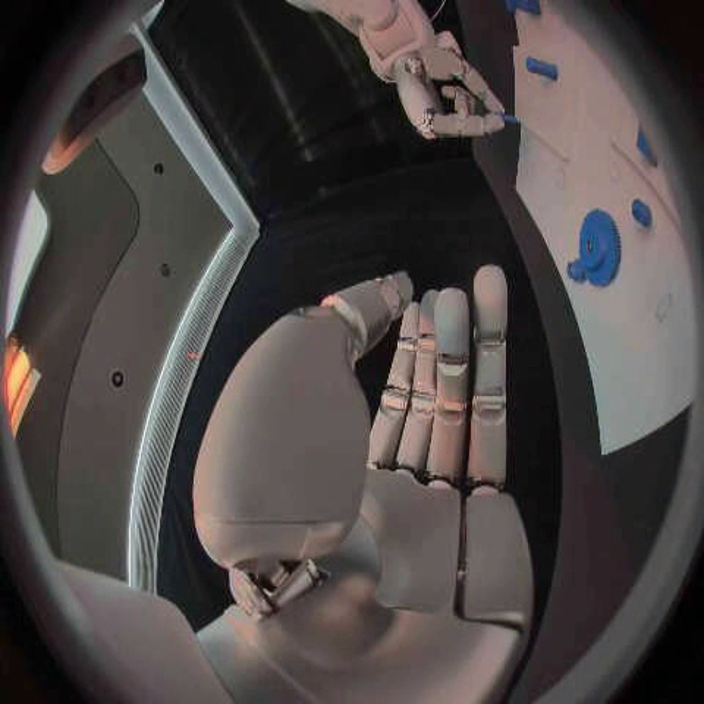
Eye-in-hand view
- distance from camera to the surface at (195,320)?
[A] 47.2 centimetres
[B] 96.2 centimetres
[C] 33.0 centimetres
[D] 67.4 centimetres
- B
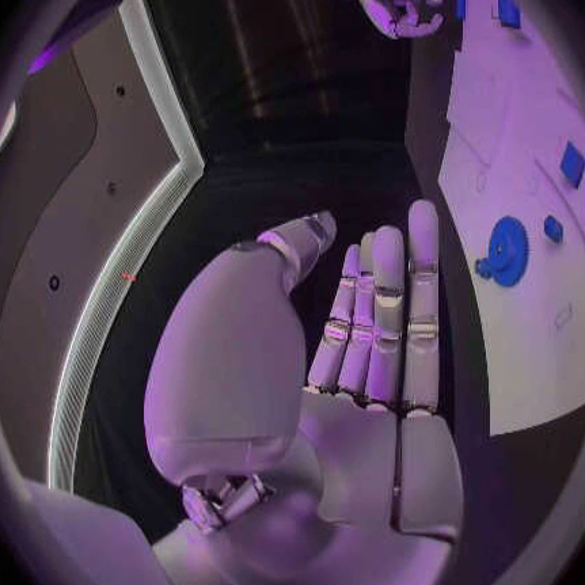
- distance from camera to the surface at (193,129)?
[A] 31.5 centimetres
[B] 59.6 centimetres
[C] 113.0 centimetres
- C
